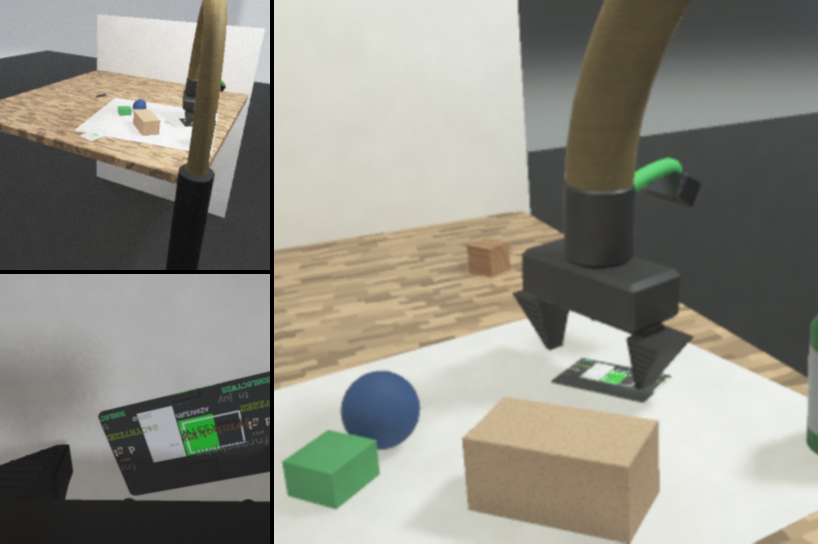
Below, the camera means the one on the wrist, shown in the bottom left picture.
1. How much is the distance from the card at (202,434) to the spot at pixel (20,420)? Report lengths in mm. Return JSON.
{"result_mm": 88}
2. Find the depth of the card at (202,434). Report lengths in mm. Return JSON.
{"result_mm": 150}
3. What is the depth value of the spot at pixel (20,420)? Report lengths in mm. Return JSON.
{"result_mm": 157}
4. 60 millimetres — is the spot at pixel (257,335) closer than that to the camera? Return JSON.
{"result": false}
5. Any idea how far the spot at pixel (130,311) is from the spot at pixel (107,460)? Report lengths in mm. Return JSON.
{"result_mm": 76}
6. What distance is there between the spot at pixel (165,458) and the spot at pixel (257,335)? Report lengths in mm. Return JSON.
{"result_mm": 72}
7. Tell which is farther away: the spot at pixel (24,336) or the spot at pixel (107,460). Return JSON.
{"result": "spot at pixel (107,460)"}
